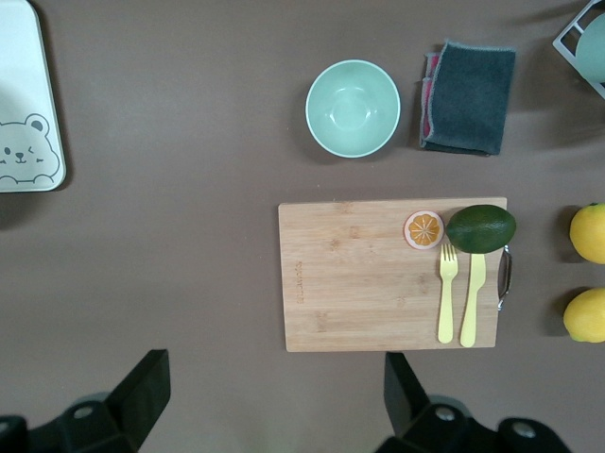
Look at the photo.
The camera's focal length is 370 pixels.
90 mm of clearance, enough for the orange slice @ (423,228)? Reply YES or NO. YES
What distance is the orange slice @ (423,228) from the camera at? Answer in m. 0.534 m or so.
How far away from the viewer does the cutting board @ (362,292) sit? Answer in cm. Its depth is about 56.3 cm.
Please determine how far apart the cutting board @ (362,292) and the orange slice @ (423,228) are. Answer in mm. About 132 mm.
